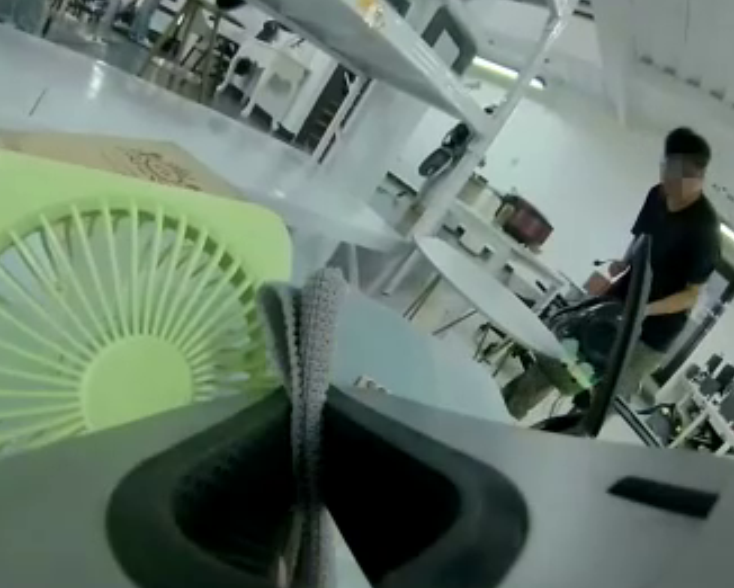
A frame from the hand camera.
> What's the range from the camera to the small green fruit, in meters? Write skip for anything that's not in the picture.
skip
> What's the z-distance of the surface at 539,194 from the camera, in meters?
4.268 m
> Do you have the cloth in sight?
yes
